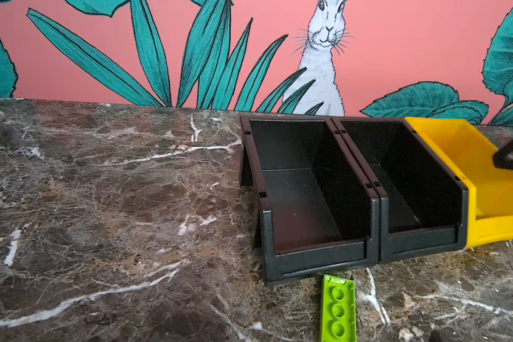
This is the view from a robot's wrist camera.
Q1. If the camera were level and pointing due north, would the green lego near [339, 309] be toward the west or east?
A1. east

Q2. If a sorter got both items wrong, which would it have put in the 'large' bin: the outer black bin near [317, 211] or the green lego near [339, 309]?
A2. the green lego

